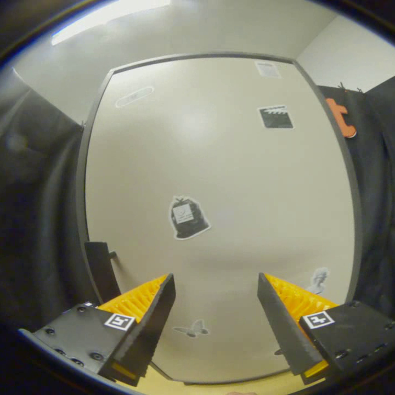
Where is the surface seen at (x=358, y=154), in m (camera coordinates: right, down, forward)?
(0.738, -0.246, 0.566)

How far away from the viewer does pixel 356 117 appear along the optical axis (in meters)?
0.564

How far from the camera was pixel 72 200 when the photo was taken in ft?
2.336

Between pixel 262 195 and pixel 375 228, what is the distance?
2.799ft

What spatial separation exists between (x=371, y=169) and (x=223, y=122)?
868 millimetres

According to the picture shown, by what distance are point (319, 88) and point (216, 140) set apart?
105.8 cm

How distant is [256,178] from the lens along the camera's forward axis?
153 mm

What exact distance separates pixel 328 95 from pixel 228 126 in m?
0.995

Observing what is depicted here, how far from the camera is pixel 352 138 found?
57.7 cm

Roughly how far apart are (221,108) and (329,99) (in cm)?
95.2

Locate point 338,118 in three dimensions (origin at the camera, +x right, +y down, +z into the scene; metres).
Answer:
(0.682, -0.476, 0.605)

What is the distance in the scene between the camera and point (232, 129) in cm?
16.1

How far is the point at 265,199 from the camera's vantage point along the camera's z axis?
149mm

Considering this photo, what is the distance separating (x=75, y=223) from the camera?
27.26 inches

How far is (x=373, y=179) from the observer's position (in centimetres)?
52.8

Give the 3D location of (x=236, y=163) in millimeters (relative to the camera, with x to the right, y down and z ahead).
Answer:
(34, -35, 156)

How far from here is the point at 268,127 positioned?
159 millimetres
